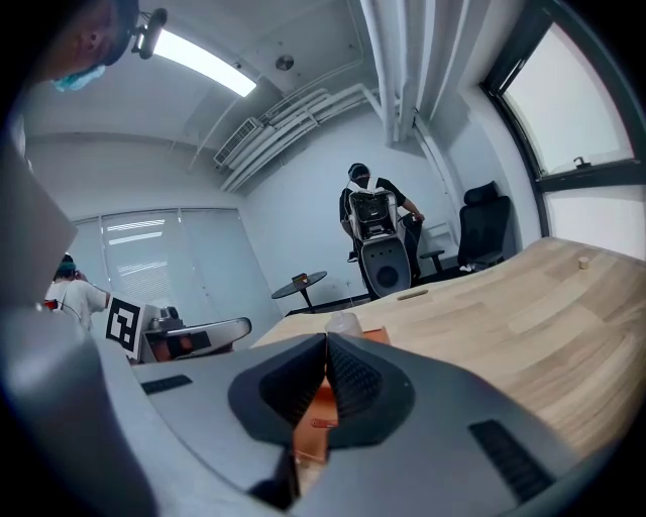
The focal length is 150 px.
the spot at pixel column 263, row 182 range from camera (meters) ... 2.49
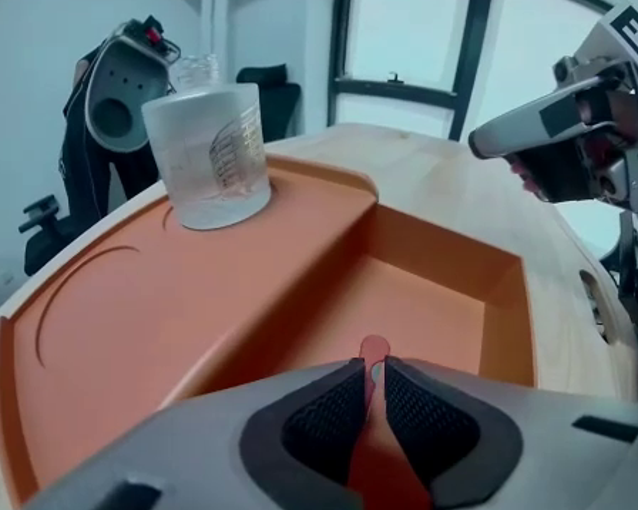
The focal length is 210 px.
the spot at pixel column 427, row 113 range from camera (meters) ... 1.08
